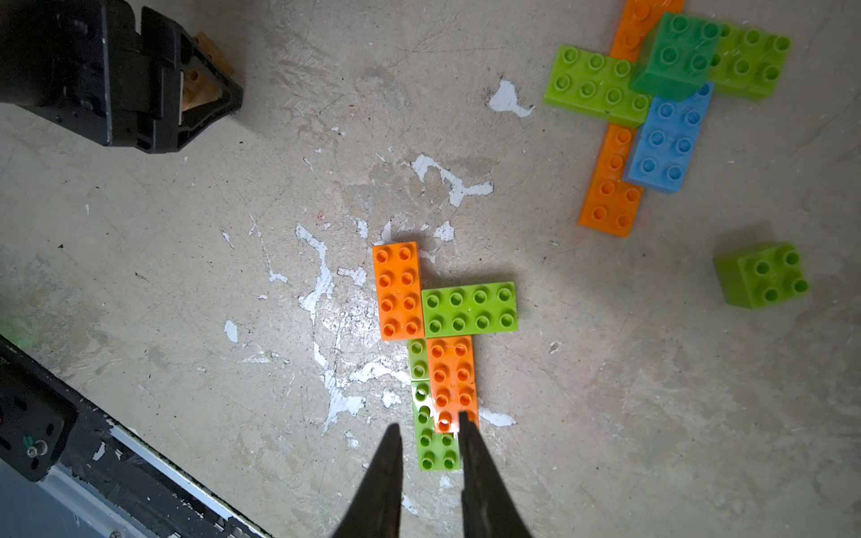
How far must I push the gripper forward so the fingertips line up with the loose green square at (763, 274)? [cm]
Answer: 9.9
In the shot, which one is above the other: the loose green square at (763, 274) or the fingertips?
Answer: the loose green square at (763, 274)
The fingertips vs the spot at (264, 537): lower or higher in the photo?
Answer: higher
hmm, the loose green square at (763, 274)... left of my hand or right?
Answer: right
